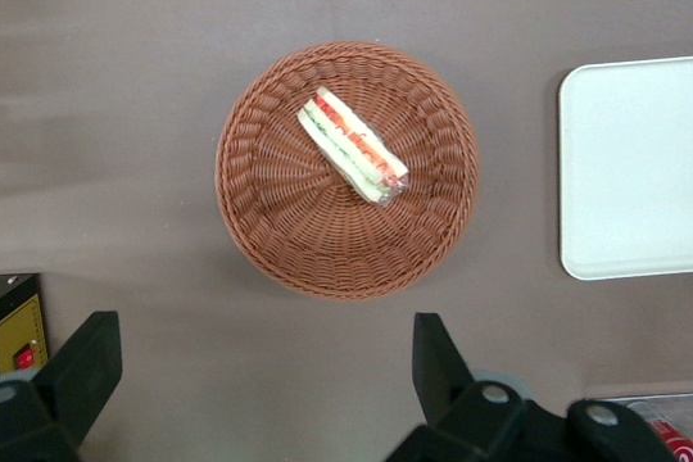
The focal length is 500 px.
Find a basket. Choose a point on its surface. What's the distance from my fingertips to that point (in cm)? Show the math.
Where the fingertips would meet: at (270, 320), depth ≈ 16.3 cm
Basket: at (279, 218), depth ≈ 60.4 cm
Ahead = object depth − fingertip depth = 60.4 − 16.3 = 44.1 cm
Right of the fingertips ≈ -2.2 cm
Down from the fingertips ≈ 1.8 cm
Straight-line distance = √(ahead² + right² + down²) = √(44.1² + (-2.2)² + 1.8²) = 44.2 cm
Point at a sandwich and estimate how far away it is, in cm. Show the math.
Position in the image: (353, 144)
Edges: (333, 165), (371, 130)
Size in pixels = √((371 − 333)² + (165 − 130)²) = 52 px
Real size ≈ 5.3 cm
Depth = focal length × real size ÷ size in pixels = 500 × 5.3 ÷ 52 = 51.0 cm
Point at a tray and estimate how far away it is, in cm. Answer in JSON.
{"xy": [639, 166], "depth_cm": 60.5}
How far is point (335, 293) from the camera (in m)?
0.574
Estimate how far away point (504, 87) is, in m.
0.594
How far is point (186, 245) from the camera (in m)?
0.624
